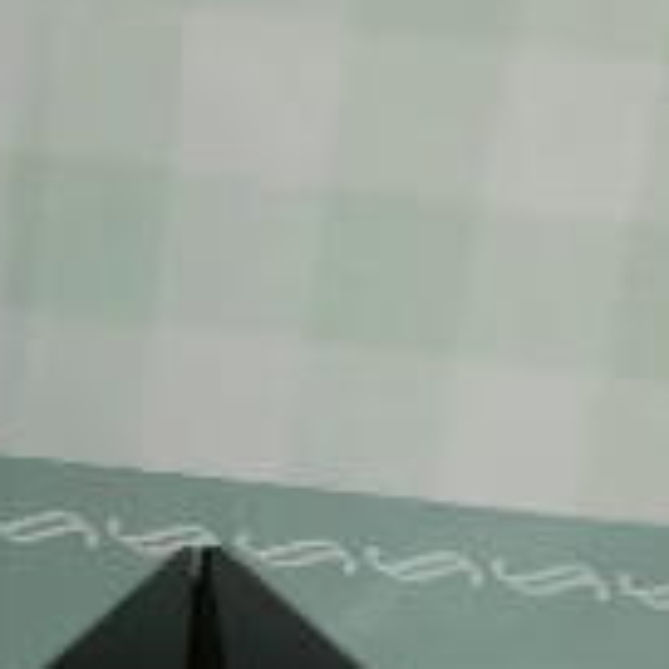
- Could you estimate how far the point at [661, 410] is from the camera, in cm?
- 32.7cm.
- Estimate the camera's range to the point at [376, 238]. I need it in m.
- 0.306m.
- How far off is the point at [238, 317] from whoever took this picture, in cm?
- 30.4cm.
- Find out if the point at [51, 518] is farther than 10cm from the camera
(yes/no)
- Yes.
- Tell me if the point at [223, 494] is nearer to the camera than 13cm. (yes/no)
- No.
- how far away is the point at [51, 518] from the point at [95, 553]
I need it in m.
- 0.016m.
